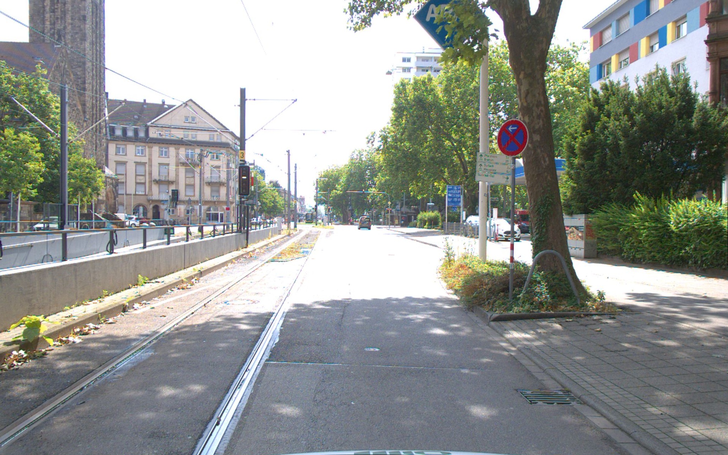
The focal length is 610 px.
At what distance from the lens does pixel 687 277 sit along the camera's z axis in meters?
14.7

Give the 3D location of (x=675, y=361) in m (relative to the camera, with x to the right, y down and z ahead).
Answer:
(3.24, 1.40, 6.50)

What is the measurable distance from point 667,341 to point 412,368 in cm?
332

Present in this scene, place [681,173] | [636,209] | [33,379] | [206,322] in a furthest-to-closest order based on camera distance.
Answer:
[681,173]
[636,209]
[206,322]
[33,379]

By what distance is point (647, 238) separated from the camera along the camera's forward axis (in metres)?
18.8

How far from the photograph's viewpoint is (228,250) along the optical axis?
2316 centimetres

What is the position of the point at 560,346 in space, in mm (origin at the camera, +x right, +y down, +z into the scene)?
(2342, 1441, 7543)

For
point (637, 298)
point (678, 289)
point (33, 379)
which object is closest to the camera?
point (33, 379)

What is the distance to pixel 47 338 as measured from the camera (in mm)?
6792

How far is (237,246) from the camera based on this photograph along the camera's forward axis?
25.6m

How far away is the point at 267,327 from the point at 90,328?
232 centimetres

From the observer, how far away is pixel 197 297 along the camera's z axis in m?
11.7

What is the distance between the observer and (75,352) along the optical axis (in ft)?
22.5

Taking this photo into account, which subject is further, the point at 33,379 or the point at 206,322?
the point at 206,322

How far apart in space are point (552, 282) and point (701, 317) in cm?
233

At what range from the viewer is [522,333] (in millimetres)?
8544

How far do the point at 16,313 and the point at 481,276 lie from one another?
300 inches

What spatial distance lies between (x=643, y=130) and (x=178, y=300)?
16.4 m

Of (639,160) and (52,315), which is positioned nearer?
(52,315)

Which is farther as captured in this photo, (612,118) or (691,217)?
(612,118)

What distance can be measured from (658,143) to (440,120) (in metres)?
43.7

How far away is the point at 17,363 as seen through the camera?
6.19 meters

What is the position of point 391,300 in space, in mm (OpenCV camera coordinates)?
(413, 1391, 11608)
